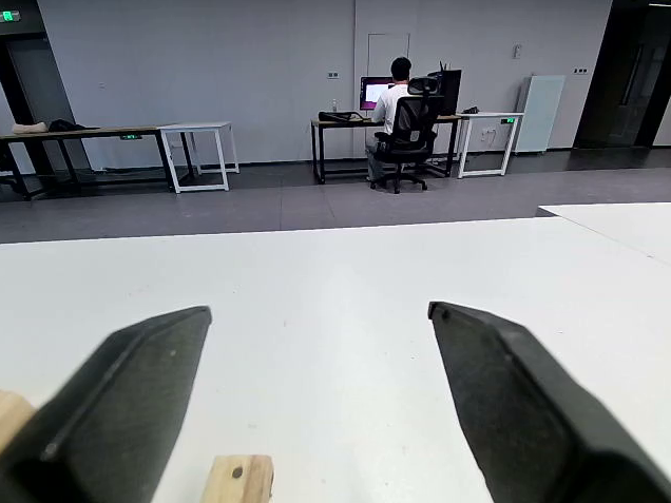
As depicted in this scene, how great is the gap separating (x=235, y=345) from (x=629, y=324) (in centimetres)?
28.0

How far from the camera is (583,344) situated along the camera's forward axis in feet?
0.68

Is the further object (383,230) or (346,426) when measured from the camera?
(383,230)

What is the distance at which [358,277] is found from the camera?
289 millimetres

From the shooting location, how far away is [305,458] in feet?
0.47

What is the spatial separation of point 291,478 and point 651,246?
0.43m

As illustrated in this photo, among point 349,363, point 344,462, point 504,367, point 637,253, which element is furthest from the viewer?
point 637,253

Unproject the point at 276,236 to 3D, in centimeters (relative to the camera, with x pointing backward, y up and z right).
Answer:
(-38.2, 1.7, -7.0)

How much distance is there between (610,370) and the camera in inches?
7.43

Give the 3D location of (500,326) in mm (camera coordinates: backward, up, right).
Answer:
(-70, -17, 36)

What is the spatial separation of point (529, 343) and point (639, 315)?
0.25m

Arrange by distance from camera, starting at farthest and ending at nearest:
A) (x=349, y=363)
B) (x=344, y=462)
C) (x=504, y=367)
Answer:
(x=349, y=363) → (x=344, y=462) → (x=504, y=367)

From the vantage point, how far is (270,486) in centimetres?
12.5

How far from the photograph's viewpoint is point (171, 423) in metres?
0.07

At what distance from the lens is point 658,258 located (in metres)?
0.32

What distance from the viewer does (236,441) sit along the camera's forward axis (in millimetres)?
156

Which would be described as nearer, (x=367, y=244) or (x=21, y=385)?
(x=21, y=385)

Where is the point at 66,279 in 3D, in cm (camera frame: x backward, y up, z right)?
(-30.6, -2.8, -26.1)

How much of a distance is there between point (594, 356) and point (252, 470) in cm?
21.1

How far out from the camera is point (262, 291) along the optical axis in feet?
0.91

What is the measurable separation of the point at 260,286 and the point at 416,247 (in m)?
0.17

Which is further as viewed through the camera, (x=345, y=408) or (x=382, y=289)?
(x=382, y=289)

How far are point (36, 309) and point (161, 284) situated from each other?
0.10 metres
